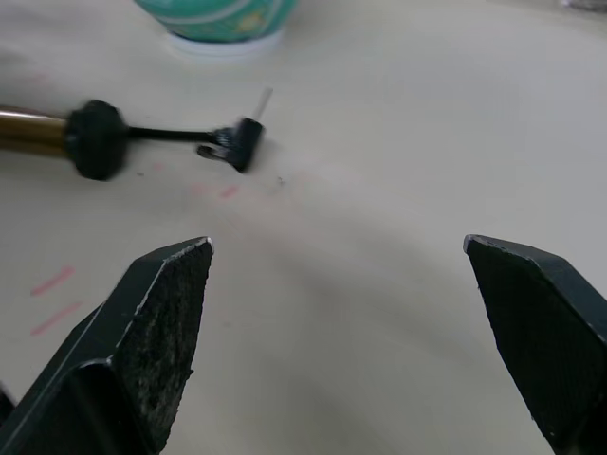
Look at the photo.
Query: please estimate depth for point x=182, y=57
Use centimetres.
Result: Somewhere near 32.9 cm.
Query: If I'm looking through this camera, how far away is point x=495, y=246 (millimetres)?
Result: Roughly 86 mm.
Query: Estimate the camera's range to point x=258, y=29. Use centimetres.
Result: 30.6 cm or so.
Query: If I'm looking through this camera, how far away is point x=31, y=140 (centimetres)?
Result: Maybe 22.1 cm.
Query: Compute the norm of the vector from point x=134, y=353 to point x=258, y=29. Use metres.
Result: About 0.307 m.
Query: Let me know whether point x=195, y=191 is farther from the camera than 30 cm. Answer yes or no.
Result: no
